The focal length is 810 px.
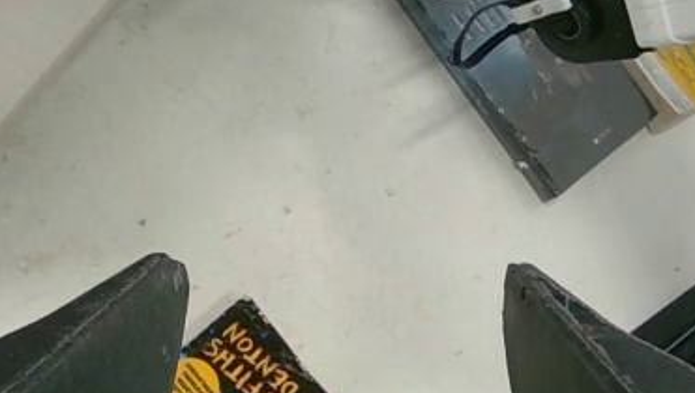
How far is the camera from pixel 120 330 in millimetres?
114

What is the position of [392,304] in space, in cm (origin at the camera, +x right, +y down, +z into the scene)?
(3.0, 7.2, 54.2)

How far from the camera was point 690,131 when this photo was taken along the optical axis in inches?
28.35

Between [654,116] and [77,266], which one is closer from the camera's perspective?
[77,266]

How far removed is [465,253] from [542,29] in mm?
174

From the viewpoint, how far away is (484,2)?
0.64m

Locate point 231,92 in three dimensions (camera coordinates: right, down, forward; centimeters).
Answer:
(-7.8, -7.0, 54.8)

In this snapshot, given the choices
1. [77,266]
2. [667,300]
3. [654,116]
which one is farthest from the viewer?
[654,116]

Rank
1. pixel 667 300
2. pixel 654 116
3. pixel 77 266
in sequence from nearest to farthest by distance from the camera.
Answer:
pixel 77 266 → pixel 667 300 → pixel 654 116

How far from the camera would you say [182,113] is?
20.80 inches

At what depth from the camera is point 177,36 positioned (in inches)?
21.48

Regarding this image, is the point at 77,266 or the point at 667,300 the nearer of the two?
the point at 77,266

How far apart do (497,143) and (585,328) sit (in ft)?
1.74

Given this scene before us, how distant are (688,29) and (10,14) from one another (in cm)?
36.4

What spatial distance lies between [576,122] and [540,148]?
1.86 inches

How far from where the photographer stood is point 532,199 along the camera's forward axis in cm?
62.0

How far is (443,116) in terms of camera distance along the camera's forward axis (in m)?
0.61

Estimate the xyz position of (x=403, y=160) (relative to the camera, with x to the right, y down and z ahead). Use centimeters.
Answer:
(4.1, -2.7, 58.6)

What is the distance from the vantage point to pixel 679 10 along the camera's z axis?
42.5 cm

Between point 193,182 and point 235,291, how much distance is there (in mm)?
74

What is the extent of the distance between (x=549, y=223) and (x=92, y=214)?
335 millimetres

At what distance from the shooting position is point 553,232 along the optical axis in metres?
0.62
